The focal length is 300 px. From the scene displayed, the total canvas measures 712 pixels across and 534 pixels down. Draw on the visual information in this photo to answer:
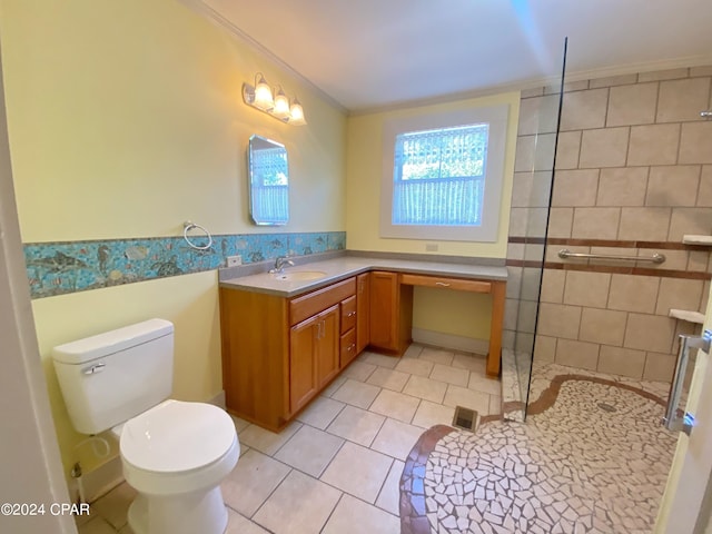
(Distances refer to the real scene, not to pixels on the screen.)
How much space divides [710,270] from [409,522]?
266 cm

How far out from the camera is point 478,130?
2.65m

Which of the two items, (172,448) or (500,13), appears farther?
(500,13)

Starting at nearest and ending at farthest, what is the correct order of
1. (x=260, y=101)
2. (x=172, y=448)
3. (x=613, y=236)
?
(x=172, y=448) → (x=260, y=101) → (x=613, y=236)

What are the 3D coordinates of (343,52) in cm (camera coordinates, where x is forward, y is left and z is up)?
(205, 9, 145)

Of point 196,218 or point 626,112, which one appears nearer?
point 196,218

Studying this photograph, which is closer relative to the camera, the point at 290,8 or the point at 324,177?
the point at 290,8

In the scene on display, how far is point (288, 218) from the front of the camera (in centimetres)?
241

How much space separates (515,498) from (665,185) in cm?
239

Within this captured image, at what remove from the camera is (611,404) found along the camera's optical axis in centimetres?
207

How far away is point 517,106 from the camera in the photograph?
2.50 meters

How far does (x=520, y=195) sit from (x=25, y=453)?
2969 millimetres

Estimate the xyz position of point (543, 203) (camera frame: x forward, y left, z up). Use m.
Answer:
(2.06, -1.28, 0.44)

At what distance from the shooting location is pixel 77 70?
1203 mm

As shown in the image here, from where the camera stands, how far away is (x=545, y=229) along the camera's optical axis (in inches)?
73.1

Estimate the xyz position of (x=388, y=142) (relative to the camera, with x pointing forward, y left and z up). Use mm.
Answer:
(2975, -324, 1223)

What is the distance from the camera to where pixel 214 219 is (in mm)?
1804

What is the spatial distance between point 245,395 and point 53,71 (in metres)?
1.77

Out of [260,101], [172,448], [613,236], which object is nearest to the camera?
[172,448]

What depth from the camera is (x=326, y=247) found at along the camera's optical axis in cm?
299

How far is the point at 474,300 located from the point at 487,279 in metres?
0.54

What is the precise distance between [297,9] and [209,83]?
629mm

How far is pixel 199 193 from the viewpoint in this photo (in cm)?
171
